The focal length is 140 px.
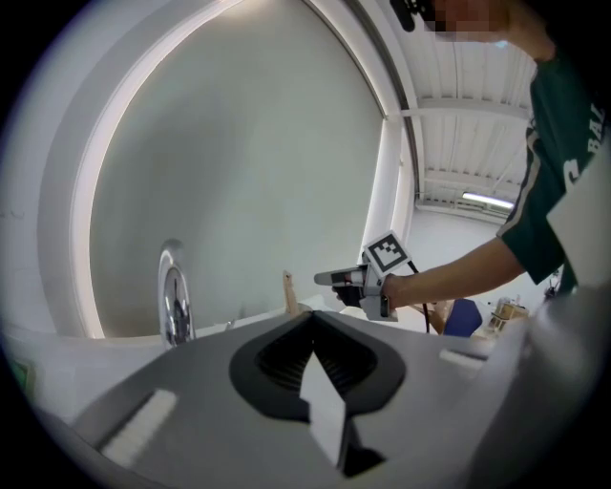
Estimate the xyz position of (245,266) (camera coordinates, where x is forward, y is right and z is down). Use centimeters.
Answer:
(45.8, -20.4, 7.8)

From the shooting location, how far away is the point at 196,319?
345mm

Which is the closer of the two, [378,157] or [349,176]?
[349,176]

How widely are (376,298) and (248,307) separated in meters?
0.450

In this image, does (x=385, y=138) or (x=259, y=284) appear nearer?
(x=259, y=284)

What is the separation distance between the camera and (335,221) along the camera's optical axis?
83.7cm

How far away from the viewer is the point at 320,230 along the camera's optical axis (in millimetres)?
741

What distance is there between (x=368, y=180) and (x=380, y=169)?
0.277 metres

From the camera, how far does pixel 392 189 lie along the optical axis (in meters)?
1.188

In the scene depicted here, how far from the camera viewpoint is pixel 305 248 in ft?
2.233

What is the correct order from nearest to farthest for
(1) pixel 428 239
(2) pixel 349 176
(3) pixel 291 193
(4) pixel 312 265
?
(3) pixel 291 193 → (4) pixel 312 265 → (2) pixel 349 176 → (1) pixel 428 239

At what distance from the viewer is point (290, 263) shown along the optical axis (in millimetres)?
621

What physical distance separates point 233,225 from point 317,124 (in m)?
0.592

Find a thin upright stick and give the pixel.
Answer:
(287,292)

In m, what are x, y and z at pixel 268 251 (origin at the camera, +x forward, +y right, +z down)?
(0.519, -0.140, 0.029)

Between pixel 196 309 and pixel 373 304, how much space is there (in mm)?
470

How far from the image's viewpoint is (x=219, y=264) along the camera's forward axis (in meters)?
0.386

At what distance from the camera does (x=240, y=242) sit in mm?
428
